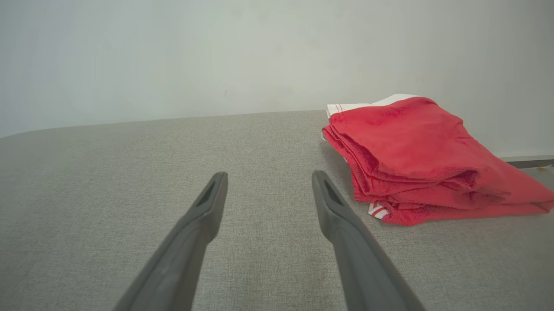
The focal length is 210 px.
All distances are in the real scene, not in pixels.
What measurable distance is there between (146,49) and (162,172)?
0.41 metres

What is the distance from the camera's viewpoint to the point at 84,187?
0.28m

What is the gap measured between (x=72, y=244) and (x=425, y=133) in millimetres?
403

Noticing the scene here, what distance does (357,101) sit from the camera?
595 mm

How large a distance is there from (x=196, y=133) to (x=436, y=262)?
384 millimetres

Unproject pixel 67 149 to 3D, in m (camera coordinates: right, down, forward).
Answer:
(-0.373, -0.041, 0.362)

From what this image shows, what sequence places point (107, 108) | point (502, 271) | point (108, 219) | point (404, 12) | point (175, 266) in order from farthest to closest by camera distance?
1. point (107, 108)
2. point (404, 12)
3. point (108, 219)
4. point (502, 271)
5. point (175, 266)

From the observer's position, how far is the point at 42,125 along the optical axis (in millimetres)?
629

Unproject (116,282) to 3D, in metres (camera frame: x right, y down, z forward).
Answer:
(-0.148, 0.102, 0.190)

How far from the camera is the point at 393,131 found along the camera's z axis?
0.811 ft

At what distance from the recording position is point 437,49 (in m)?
0.51

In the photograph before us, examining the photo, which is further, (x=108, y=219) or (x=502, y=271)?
(x=108, y=219)

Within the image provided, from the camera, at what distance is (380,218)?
0.22 m

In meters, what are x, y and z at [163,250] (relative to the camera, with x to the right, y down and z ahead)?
(-0.036, 0.025, 0.067)

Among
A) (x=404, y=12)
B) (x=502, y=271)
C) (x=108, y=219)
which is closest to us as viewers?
(x=502, y=271)

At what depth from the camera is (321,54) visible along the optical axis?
52.5 cm

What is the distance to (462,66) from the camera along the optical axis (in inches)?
21.08

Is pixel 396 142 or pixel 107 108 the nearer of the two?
pixel 396 142

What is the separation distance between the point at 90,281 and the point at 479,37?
860 millimetres

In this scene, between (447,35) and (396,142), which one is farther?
(447,35)

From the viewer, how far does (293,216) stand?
0.761 ft

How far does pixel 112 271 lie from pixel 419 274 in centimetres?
28.3

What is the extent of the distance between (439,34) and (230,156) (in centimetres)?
58.8
